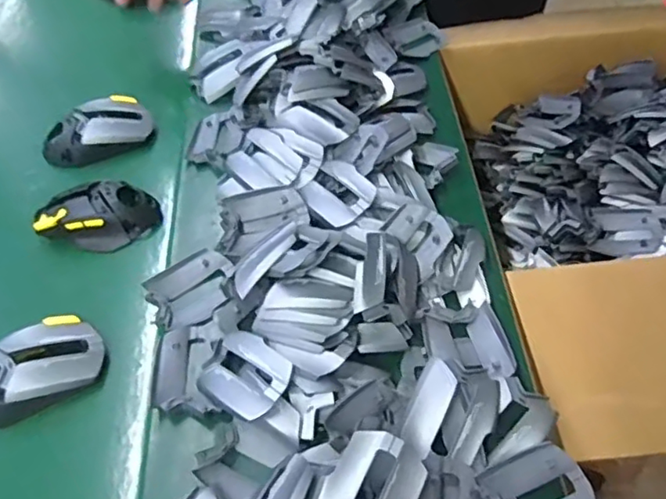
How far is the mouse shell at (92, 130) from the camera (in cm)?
65.1
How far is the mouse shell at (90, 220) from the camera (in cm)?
58.3
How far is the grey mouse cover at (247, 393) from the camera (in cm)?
46.3
